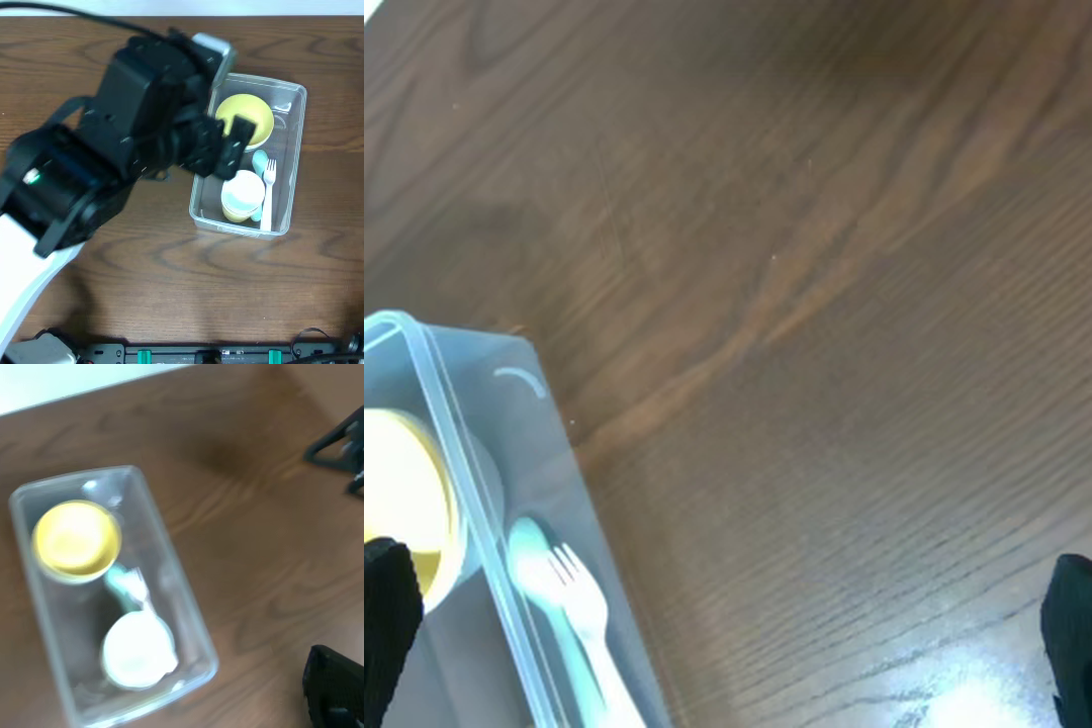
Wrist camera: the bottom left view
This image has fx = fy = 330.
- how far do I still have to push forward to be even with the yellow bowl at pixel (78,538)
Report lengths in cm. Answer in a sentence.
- In the gripper's forward direction, the gap from the tips to the yellow bowl at pixel (78,538) measures 36.8 cm.
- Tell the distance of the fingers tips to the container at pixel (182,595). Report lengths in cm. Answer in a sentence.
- The straight-line distance between the gripper tips and the container at pixel (182,595) is 37.8 cm.
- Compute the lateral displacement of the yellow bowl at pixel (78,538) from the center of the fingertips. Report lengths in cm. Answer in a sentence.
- Seen from the wrist camera, the yellow bowl at pixel (78,538) is offset from the fingertips by 9.6 cm left.
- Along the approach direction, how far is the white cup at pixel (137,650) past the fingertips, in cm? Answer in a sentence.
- Along the gripper's pointing direction, the white cup at pixel (137,650) lies ahead of the fingertips by 20.8 cm.
